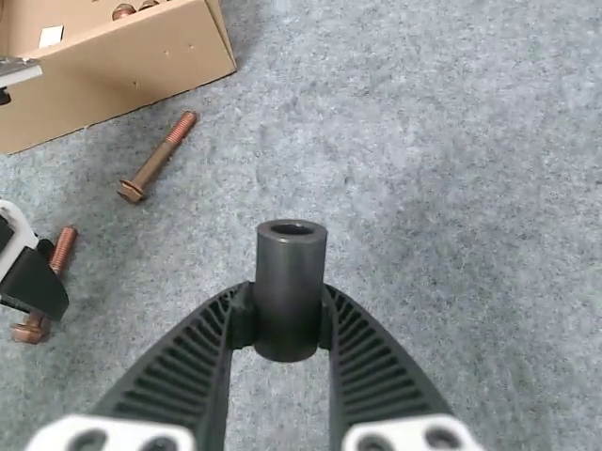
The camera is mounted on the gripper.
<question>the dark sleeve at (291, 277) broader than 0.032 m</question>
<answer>no</answer>
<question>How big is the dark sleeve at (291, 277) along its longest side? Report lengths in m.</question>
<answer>0.041 m</answer>
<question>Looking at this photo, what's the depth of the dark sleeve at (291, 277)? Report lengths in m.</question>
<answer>0.114 m</answer>
